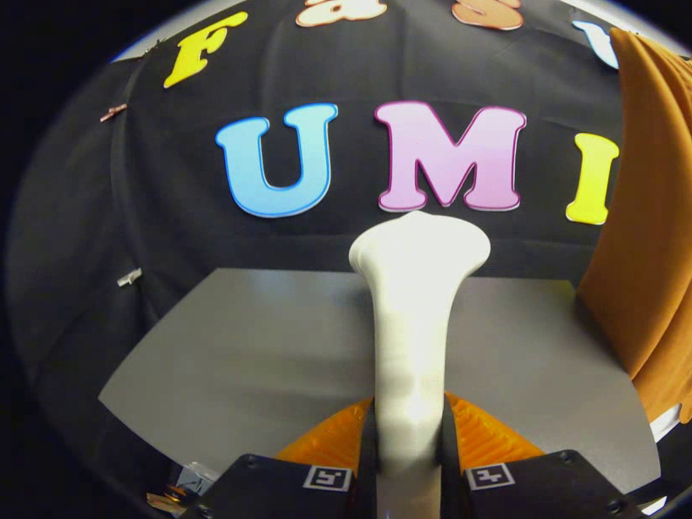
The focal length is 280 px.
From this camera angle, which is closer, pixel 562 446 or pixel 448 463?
pixel 448 463

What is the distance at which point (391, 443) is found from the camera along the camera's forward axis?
0.314ft

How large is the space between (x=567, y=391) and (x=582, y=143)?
1.930 feet

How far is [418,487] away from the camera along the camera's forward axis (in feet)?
0.274

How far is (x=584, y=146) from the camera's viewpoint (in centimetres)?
39.4

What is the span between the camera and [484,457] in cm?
6.5

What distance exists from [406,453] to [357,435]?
24 millimetres

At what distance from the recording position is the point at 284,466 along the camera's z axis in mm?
65

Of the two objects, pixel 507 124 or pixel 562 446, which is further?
pixel 507 124

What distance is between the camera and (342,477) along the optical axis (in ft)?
0.196

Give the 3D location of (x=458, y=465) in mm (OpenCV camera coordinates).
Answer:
(33, 81, 64)

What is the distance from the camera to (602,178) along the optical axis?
416 mm

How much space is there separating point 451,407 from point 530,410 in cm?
10.7

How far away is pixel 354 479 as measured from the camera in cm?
6.2

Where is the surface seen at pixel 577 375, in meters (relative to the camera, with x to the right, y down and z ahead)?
(0.196, 0.116, 0.159)

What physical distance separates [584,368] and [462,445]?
0.192m

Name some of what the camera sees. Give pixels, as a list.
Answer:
- white plastic garment steamer [412, 323]
- flat grey matte worktop [243, 349]
